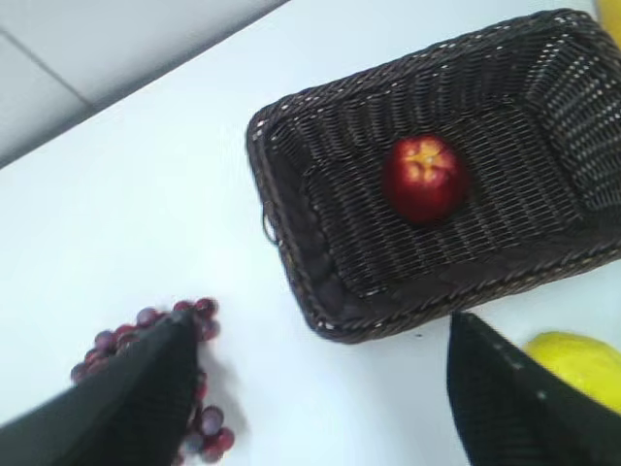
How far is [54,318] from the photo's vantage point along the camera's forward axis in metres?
0.435

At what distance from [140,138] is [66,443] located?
43.8 cm

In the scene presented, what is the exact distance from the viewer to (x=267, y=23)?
1.609 ft

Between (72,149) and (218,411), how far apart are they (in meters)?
0.286

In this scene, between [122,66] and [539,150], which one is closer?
[539,150]

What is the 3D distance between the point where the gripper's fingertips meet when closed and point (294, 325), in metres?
0.314

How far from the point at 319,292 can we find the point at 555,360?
189mm

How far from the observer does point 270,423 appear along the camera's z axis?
411 mm

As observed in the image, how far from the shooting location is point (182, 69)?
1.583ft

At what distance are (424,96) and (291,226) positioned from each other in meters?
0.165

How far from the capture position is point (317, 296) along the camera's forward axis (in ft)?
1.114

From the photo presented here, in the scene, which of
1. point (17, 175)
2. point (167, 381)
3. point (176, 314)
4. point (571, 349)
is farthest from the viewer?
point (17, 175)

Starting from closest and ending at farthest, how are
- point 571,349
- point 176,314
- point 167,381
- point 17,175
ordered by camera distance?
point 167,381 < point 571,349 < point 176,314 < point 17,175

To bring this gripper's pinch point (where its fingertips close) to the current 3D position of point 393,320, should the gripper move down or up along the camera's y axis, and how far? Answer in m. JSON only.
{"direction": "down", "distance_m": 0.040}

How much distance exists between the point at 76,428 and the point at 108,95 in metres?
0.492

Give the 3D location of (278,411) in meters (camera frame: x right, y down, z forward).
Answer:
(-0.027, 0.167, 0.413)

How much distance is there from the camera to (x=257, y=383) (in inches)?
16.44

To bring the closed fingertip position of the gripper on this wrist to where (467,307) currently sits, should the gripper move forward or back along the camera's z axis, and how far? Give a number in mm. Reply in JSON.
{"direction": "forward", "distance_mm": 208}

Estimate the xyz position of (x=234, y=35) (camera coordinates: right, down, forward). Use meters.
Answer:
(-0.078, -0.185, 0.490)

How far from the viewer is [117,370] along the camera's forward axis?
8.8 cm

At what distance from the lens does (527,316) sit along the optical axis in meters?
0.423

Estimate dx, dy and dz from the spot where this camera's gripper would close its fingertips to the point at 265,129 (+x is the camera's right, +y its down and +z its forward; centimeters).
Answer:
(-3.8, -10.0, 25.2)

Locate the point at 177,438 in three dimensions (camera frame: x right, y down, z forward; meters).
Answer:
(-0.030, 0.049, 0.107)

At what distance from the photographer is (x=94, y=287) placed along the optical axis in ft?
1.444

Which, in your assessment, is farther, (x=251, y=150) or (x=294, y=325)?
(x=294, y=325)

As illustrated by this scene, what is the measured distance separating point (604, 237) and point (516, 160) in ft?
0.414

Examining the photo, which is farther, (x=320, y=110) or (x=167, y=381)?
(x=320, y=110)
